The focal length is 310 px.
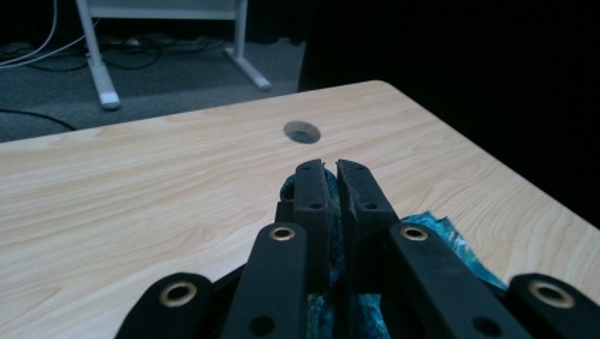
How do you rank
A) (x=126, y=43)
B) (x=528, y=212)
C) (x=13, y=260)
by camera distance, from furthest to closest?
(x=126, y=43) > (x=528, y=212) > (x=13, y=260)

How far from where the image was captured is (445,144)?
455 mm

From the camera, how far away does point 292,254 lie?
0.064m

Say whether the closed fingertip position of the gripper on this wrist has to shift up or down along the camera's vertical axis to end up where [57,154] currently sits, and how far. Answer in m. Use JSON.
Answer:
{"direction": "up", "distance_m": 0.022}

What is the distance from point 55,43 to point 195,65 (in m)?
0.658

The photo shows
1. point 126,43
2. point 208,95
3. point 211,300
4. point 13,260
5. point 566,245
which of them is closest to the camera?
point 211,300

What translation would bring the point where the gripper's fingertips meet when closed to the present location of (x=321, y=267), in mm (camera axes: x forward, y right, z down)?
(-38, -4, 17)

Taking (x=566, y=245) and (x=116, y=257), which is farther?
(x=566, y=245)

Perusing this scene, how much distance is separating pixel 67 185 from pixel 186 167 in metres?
0.102

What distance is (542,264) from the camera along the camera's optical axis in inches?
12.66

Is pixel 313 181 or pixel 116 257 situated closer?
pixel 313 181

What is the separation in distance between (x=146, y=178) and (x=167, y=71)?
4.959 ft

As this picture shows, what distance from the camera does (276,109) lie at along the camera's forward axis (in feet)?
1.409

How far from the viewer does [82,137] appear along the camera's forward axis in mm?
316

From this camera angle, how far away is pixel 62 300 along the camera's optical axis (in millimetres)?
206

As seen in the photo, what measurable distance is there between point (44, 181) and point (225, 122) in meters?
0.189

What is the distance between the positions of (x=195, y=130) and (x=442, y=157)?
1.080 ft

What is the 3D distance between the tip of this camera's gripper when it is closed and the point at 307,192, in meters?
0.026

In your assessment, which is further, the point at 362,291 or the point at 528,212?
the point at 528,212

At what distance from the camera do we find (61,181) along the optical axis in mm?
273

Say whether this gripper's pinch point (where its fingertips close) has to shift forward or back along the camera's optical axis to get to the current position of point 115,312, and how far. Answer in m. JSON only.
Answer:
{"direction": "forward", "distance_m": 0.093}

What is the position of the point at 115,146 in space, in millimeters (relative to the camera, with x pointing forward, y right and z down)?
(316, -192, -25)

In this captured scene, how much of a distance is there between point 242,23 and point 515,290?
6.180 ft

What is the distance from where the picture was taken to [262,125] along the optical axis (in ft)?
1.297

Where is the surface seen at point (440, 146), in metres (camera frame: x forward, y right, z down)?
(0.450, 0.206, -0.035)

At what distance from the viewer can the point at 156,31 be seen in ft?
5.977

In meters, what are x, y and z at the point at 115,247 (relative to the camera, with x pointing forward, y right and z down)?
(0.240, -0.146, 0.061)
